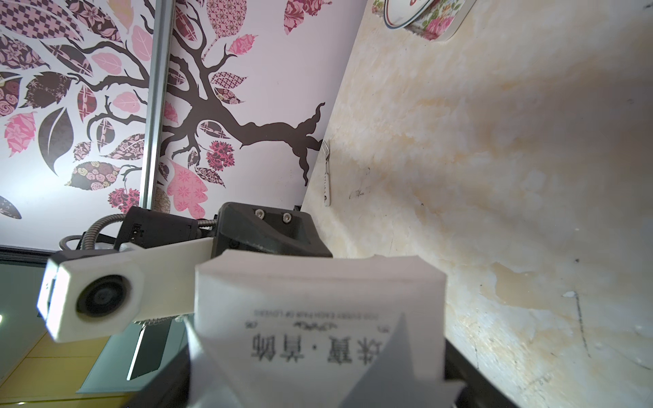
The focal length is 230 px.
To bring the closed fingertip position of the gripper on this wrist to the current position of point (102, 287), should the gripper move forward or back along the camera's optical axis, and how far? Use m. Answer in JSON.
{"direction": "forward", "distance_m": 0.023}

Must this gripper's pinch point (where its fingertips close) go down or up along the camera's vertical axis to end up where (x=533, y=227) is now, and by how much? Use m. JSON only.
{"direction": "up", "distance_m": 0.028}

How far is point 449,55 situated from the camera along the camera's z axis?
11.34 inches

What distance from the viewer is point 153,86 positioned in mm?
547

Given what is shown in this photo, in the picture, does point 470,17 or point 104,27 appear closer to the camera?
point 470,17

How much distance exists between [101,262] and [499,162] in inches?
11.71

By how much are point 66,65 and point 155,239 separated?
620 millimetres

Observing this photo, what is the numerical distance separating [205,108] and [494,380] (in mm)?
720

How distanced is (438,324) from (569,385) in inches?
6.63

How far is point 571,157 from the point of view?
16.4 cm

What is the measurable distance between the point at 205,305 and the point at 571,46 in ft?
0.945

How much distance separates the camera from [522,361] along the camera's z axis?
16.6cm

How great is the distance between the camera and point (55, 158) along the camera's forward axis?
57.0 cm

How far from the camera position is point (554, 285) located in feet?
0.521

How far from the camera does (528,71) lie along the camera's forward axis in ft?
0.658

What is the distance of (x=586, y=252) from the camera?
148mm

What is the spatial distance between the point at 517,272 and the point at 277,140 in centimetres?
63.0

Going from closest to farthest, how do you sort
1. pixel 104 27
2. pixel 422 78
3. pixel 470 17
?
1. pixel 470 17
2. pixel 422 78
3. pixel 104 27

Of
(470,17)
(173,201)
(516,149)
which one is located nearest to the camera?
(516,149)

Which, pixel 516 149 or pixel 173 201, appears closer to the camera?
pixel 516 149

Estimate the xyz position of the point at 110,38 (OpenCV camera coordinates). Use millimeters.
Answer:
(-476, -335, 521)

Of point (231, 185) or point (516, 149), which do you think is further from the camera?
point (231, 185)

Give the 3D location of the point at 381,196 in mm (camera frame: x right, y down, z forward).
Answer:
(100, 0, 359)

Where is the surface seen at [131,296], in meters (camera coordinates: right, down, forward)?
(-0.104, 0.052, 0.127)

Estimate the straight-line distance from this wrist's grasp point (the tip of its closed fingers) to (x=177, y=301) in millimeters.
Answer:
108

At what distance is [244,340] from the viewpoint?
6.2 centimetres

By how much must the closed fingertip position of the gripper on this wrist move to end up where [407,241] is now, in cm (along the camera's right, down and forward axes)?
(11.3, 0.3, 19.5)
